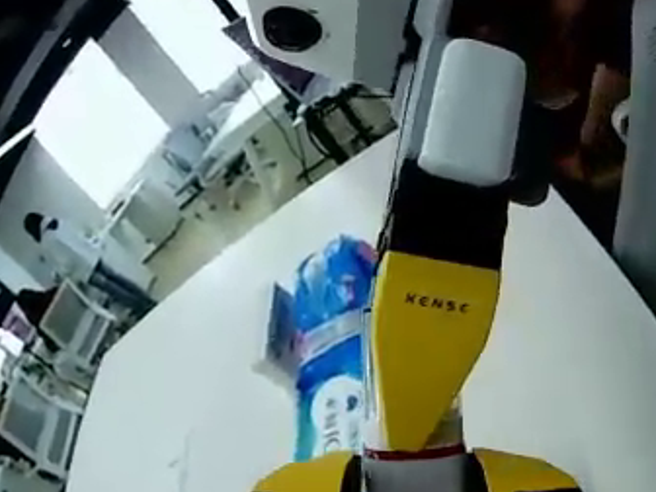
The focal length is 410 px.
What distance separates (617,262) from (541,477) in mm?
296

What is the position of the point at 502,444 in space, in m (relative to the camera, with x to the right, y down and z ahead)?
(0.120, 0.143, 0.251)

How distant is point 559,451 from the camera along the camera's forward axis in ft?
0.72

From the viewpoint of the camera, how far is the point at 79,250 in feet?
10.15

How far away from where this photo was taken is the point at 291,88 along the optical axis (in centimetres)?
79.6

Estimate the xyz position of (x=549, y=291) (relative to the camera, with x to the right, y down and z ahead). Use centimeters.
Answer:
(18.4, 3.8, 30.9)

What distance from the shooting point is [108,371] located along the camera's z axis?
958 mm

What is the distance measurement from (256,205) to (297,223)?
2789mm

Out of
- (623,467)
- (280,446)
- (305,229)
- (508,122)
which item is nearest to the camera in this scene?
(508,122)

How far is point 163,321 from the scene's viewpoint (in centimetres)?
87.3

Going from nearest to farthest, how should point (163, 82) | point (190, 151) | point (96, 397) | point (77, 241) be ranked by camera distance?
1. point (96, 397)
2. point (77, 241)
3. point (190, 151)
4. point (163, 82)

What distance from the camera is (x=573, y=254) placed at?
31.5cm

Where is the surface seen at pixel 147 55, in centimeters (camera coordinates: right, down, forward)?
(-232.4, -230.3, 435.7)

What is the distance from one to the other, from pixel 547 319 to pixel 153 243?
16.619 feet

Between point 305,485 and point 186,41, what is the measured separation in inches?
206.37

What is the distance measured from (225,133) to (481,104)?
2.29 metres

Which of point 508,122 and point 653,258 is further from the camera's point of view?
point 653,258

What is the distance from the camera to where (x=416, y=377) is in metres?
0.09

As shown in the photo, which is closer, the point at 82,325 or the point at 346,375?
the point at 346,375

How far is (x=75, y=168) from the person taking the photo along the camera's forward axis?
4.93 m

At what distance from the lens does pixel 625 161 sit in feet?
0.81

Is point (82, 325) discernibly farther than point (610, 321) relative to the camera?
Yes

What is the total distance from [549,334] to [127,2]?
5.51 m
